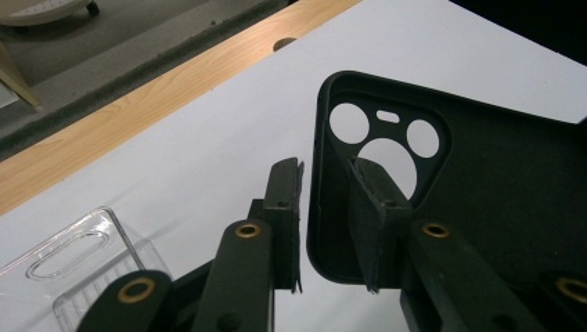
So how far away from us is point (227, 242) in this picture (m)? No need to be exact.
About 0.07 m
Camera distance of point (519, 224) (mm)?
About 132 mm
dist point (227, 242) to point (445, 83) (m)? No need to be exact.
About 0.41 m
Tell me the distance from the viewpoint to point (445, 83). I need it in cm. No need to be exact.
About 39 cm
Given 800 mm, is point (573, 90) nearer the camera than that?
Yes
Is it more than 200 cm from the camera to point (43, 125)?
No
